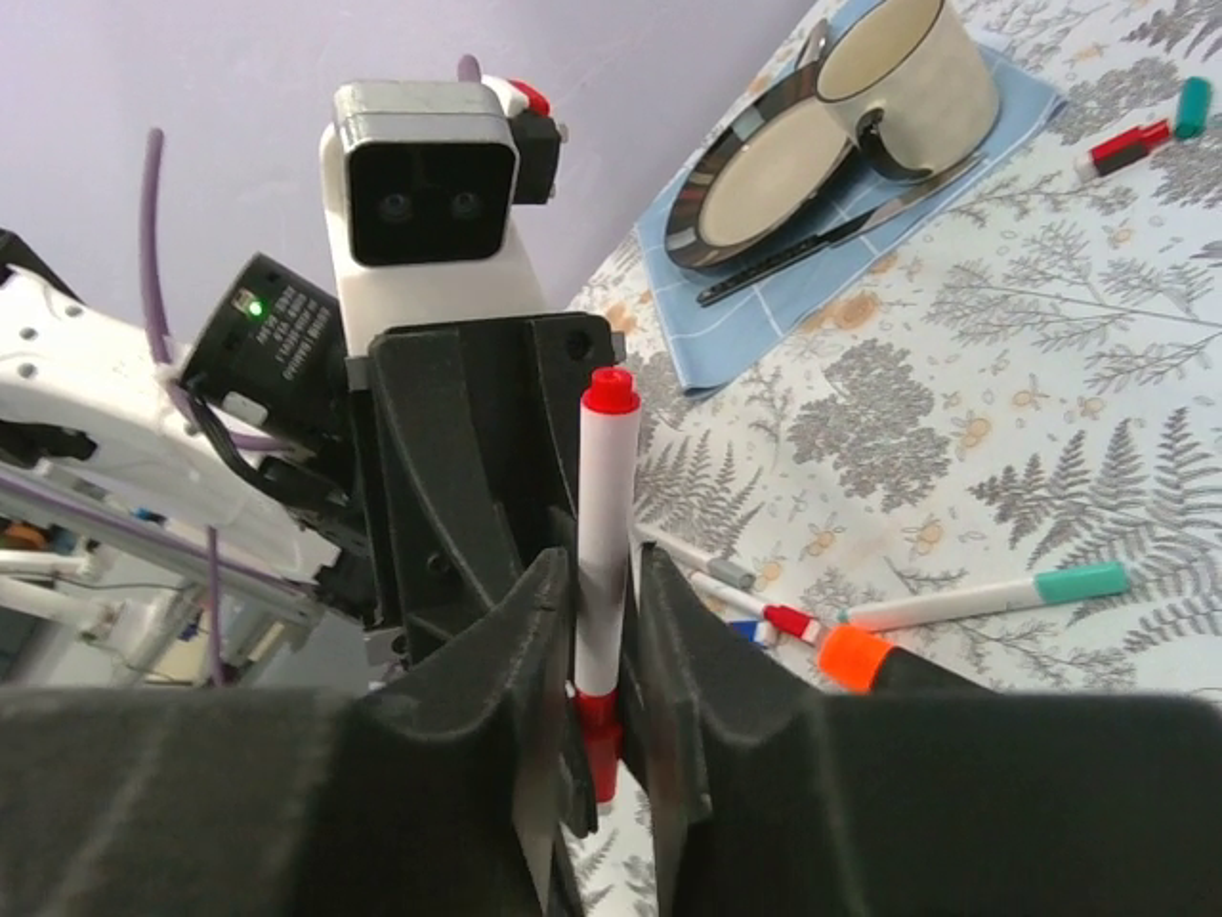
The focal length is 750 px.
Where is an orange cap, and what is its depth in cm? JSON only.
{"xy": [850, 658], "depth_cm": 34.0}
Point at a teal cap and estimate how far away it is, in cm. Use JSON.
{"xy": [1096, 581], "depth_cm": 28.8}
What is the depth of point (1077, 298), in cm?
36.7
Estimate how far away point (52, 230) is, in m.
0.721
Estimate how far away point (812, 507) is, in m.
0.428
